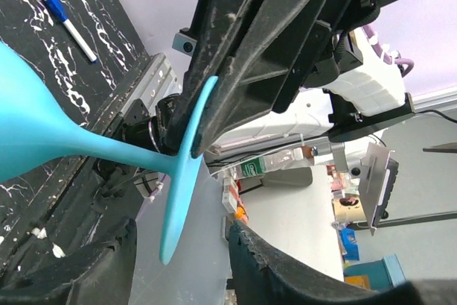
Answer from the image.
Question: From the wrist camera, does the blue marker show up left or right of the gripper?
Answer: Left.

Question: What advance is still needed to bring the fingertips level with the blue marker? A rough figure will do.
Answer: 38 cm.

